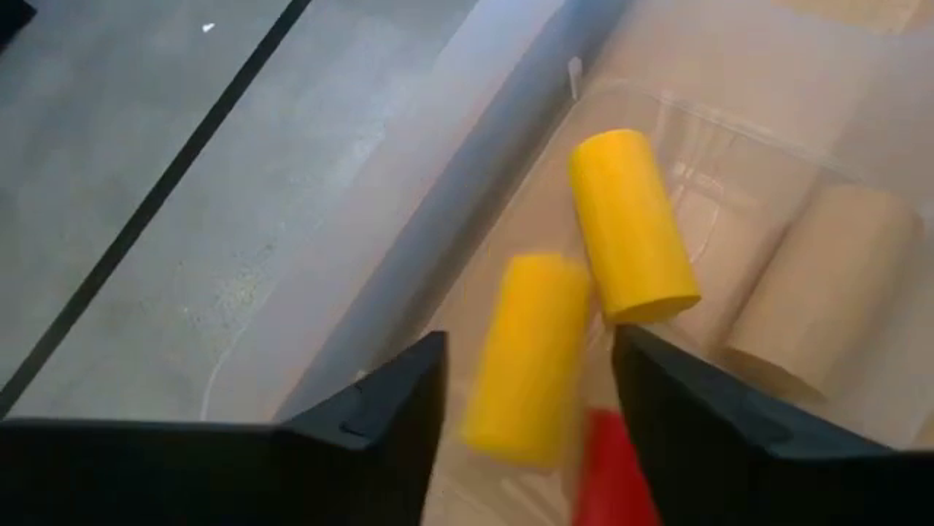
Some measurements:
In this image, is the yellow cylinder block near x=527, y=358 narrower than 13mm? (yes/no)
No.
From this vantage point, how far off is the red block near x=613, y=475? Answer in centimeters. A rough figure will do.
It's 13cm away.
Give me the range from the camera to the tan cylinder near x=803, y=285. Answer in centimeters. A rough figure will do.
Somewhere near 14cm.
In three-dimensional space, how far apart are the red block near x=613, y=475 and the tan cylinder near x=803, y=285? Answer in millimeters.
About 82mm apart.
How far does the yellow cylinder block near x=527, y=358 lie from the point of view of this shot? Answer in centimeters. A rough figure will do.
I'd estimate 14cm.
